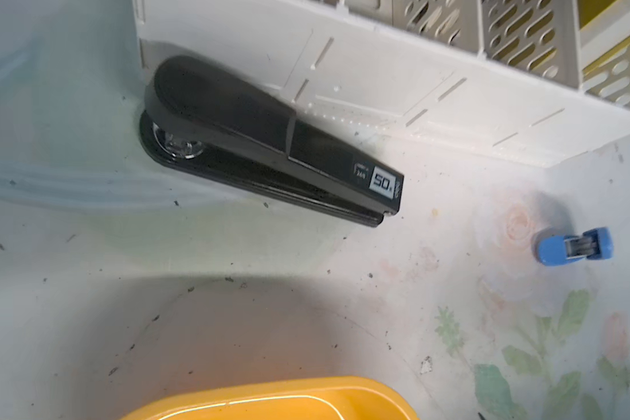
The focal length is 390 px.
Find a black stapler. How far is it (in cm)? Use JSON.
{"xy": [222, 132], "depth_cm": 17.7}
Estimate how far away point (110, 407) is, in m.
0.195
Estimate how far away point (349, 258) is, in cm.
26.0
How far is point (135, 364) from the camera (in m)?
0.202
